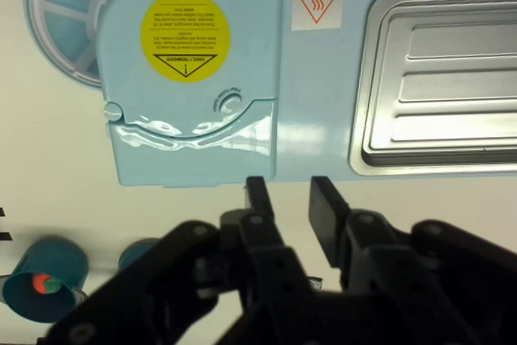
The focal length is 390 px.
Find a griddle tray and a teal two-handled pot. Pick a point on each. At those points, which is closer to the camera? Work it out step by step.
Griddle tray: pixel (466, 81), depth ~ 31.1 cm
Teal two-handled pot: pixel (64, 253), depth ~ 65.6 cm
Depths: 31.1 < 65.6
Closer to the camera: griddle tray
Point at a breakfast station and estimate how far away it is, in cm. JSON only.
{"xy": [317, 82], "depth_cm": 30.6}
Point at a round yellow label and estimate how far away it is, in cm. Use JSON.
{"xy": [185, 38], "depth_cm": 29.4}
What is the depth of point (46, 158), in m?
0.598
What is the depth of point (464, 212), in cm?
62.3
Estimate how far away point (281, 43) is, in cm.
29.3
